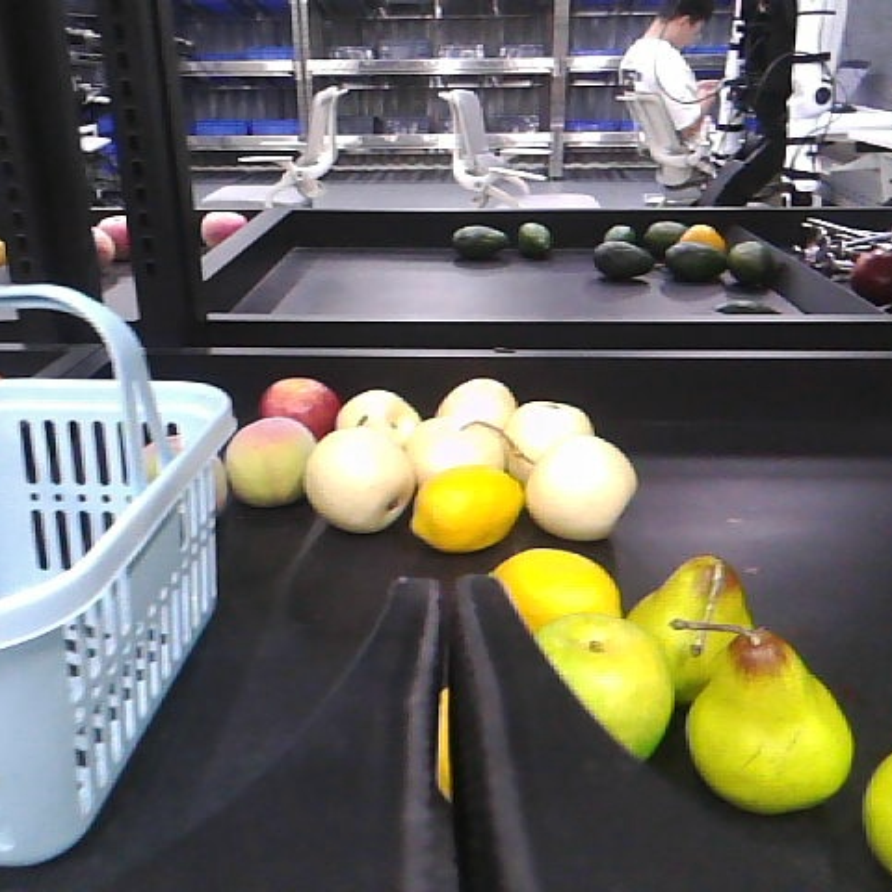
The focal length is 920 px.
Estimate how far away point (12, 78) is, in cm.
89.7
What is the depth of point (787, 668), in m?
0.441
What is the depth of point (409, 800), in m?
0.070
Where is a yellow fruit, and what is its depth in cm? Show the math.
Position in the image: (467, 510)
Endpoints: (413, 509), (521, 509)
Size in pixels = 521 - 413 = 108 px
Physical size ≈ 8.2 cm
Depth = focal length * physical size / size in pixels = 920 * 8.2 / 108 = 69.9 cm
